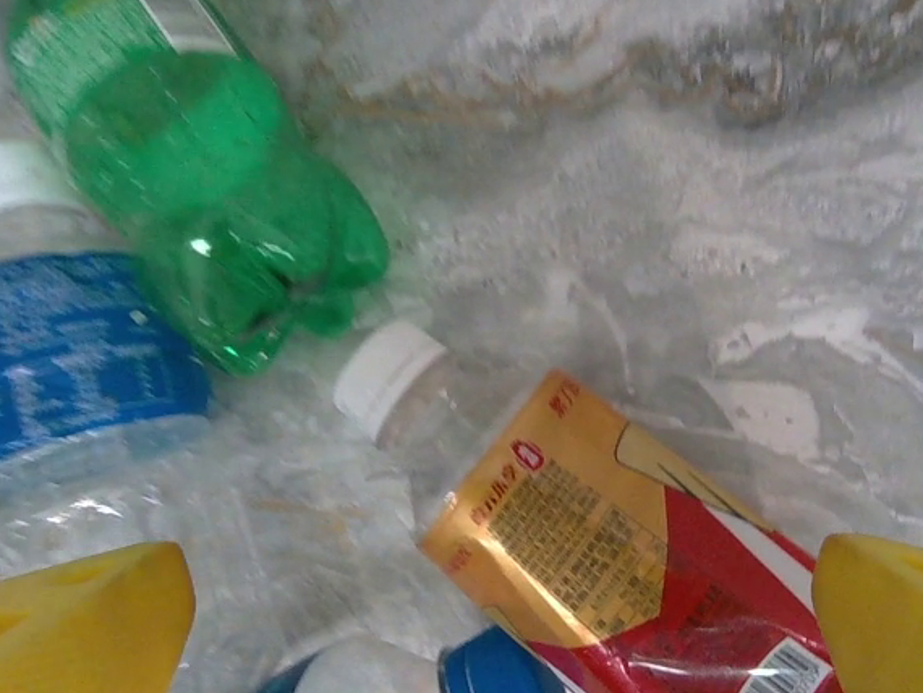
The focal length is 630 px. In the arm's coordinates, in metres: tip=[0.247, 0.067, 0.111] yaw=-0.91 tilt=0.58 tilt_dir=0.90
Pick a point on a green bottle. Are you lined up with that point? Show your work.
Green bottle: at (256, 240)
Going straight down, the gripper lands at: (534, 521)
Offset right in the picture ~ -0.063 m
Offset up in the picture ~ 0.064 m
Picture right, in the arm's axes = (cos(yaw), sin(yaw)) = (cos(-0.91), sin(-0.91)) = (0.614, -0.790)
Picture up, in the arm's axes = (-sin(yaw), cos(yaw)) = (0.790, 0.614)
Move = offset right * picture right + offset up * picture up = -0.063 * (0.614, -0.790) + 0.064 * (0.790, 0.614) = (0.012, 0.089) m
Goal = tip + move = (0.247, 0.067) + (0.012, 0.089) = (0.259, 0.156) m
Length of the move = sqrt(0.012**2 + 0.089**2) = 0.090 m
Lined up (within 0.02 m)? 0.090 >= 0.02, so no
